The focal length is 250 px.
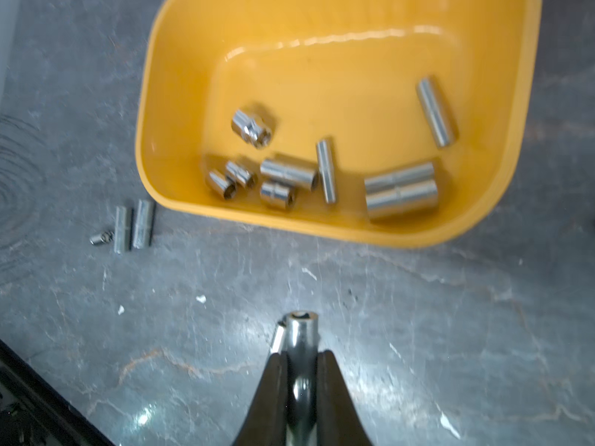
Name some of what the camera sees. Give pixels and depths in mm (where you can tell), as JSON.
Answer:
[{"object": "box", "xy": [337, 224]}, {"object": "worktop", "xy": [433, 327], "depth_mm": 176}]

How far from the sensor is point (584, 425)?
14.6cm

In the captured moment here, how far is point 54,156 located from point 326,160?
1.303 ft

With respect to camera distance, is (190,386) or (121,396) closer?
(190,386)

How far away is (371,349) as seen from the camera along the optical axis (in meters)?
0.19

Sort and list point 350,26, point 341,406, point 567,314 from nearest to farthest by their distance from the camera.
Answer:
point 341,406, point 567,314, point 350,26

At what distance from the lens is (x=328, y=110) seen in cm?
20.6

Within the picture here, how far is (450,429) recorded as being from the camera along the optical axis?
0.557 ft

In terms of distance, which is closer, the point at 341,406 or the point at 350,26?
the point at 341,406

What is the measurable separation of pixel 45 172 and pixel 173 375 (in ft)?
1.08

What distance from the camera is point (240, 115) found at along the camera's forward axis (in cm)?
21.1

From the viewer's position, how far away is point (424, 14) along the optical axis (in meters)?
0.17

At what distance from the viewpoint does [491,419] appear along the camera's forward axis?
16.2 centimetres

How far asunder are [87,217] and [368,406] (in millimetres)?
373

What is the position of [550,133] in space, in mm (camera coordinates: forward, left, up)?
(156, -161, 53)

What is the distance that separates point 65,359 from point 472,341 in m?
0.45

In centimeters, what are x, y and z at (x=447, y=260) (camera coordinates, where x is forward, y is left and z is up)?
(17.4, -10.6, -2.5)

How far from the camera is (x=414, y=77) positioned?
0.18m
